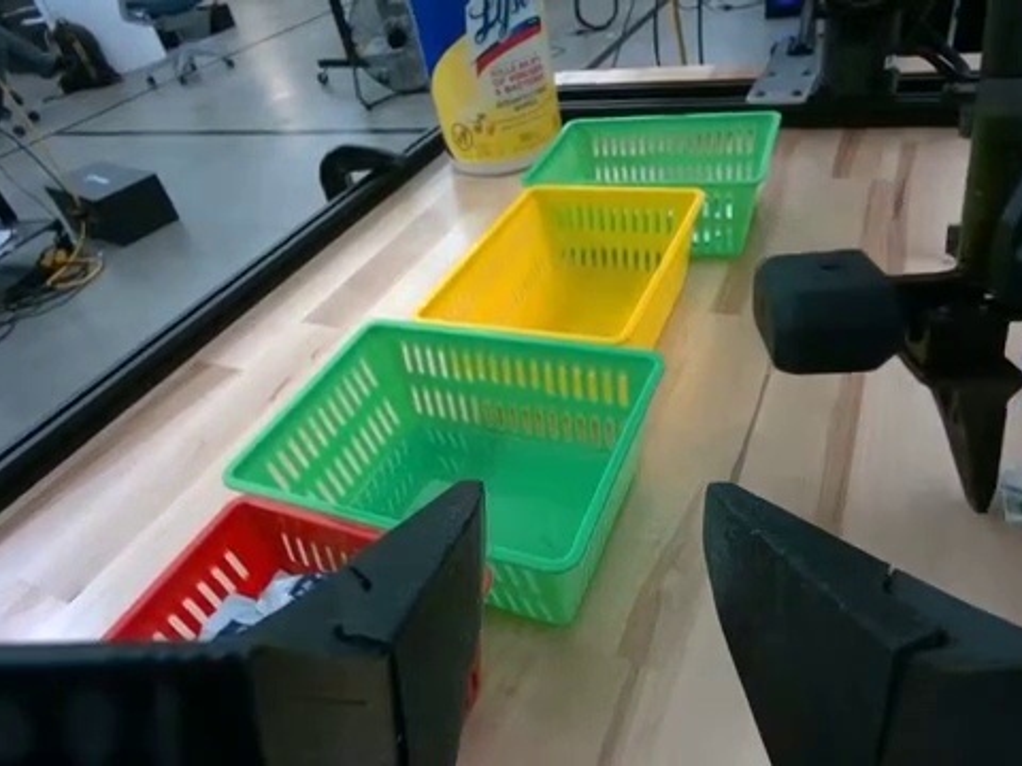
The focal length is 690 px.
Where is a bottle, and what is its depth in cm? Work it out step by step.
Position in the image: (482, 35)
Edge pixels: (432, 92), (551, 67)
Apparent size = √((551 − 432)² + (92 − 67)²) = 122 px
Real size ≈ 10.1 cm
Depth = focal length × real size ÷ apparent size = 690 × 10.1 ÷ 122 = 57.1 cm
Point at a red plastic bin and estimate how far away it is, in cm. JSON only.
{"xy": [265, 539], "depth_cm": 26.2}
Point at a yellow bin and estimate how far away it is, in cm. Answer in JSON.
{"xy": [573, 273], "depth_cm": 44.6}
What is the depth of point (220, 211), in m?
2.98
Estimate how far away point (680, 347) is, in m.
0.38
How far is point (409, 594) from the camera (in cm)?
6.8
